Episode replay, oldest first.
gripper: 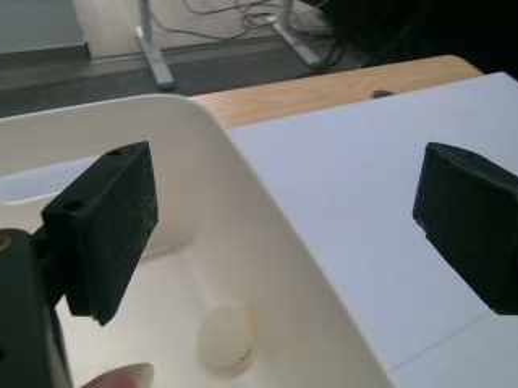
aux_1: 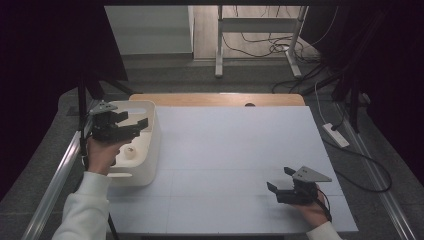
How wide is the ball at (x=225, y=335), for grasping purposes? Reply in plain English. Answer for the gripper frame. The ball at (x=225, y=335) has a width of 3.9 centimeters.
